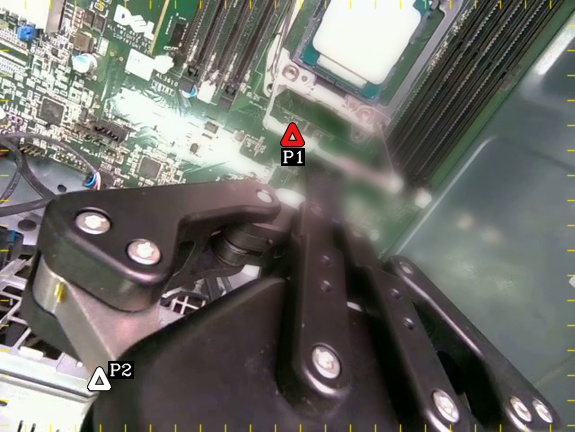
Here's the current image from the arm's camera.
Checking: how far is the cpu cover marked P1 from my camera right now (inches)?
8.1

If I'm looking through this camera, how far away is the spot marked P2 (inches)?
2.5

